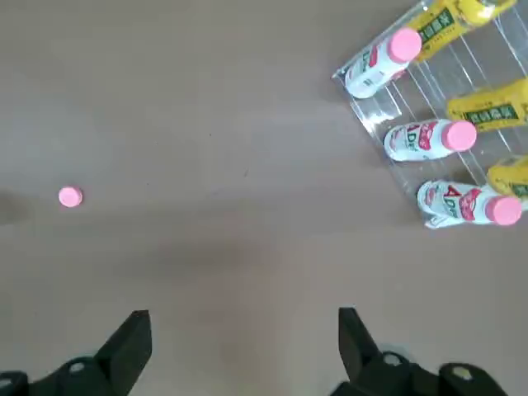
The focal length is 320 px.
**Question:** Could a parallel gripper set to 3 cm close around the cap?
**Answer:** No.

